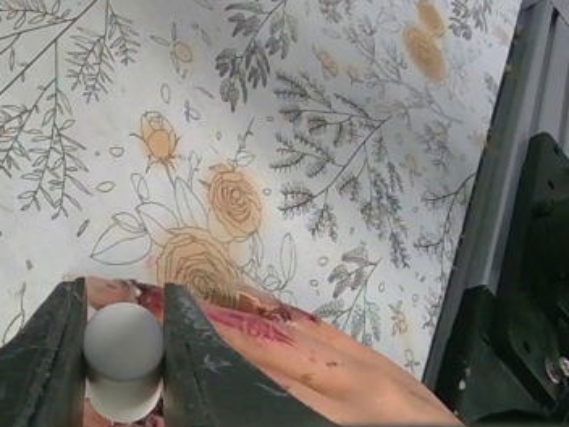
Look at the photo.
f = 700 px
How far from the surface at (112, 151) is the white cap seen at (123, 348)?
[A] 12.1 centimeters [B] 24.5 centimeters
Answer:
A
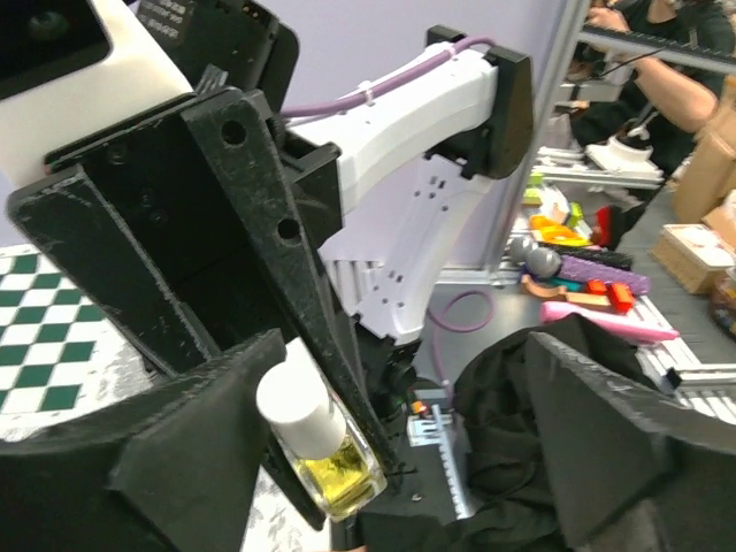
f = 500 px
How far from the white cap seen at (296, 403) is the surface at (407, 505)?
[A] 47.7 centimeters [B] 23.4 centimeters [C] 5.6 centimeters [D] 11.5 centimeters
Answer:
A
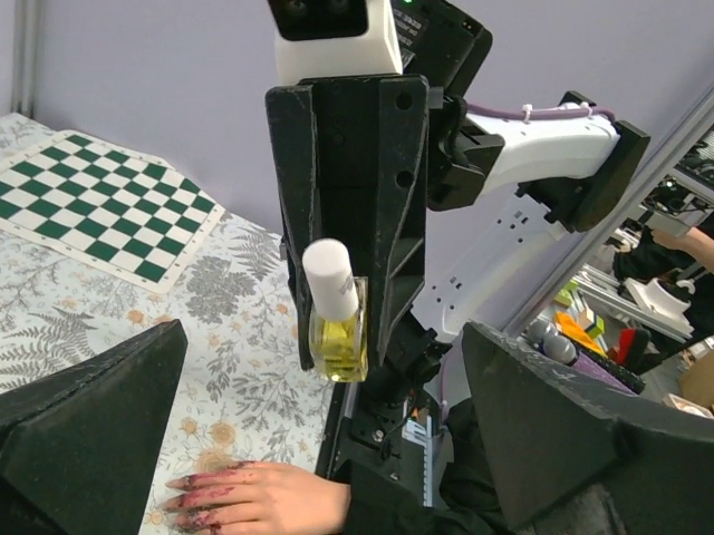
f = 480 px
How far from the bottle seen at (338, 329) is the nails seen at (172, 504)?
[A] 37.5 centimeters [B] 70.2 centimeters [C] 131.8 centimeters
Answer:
A
